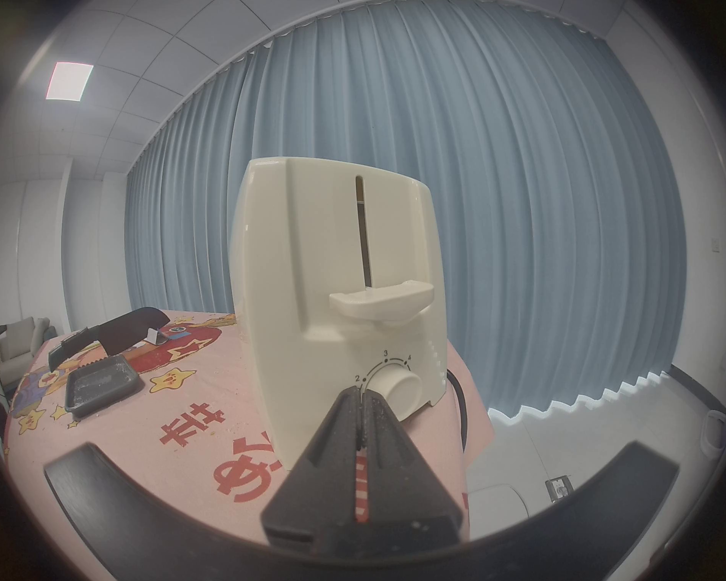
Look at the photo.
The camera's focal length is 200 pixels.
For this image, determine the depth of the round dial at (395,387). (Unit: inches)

3.6 in

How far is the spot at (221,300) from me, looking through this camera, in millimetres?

1160 mm

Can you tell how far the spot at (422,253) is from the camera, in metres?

0.116 m

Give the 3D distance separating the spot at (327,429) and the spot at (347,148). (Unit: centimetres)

95.8 cm

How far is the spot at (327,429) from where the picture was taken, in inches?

2.4 in

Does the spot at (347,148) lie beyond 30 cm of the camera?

yep

